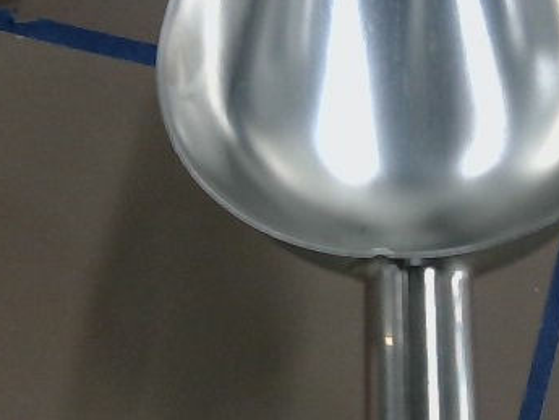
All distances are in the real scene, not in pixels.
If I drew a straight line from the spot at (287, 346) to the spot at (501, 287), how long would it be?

10.1 cm

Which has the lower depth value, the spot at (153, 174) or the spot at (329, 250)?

the spot at (329, 250)

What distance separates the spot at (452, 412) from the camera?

12.2 cm

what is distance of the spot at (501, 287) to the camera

33.6 cm

